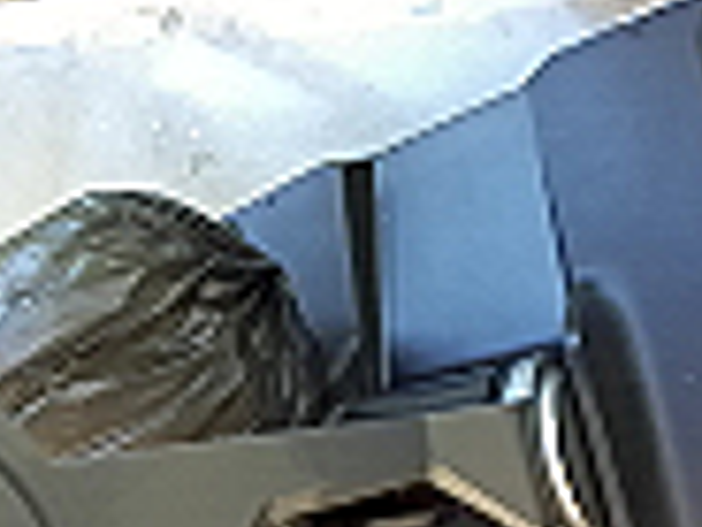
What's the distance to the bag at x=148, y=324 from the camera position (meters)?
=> 0.404 meters
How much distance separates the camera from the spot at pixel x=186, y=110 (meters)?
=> 1.201 meters
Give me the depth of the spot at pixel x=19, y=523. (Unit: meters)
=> 0.173 meters
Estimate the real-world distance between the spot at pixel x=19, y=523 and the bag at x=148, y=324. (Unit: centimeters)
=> 23.6 centimeters
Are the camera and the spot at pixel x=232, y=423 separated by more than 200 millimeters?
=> yes
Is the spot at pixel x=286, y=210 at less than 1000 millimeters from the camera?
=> yes
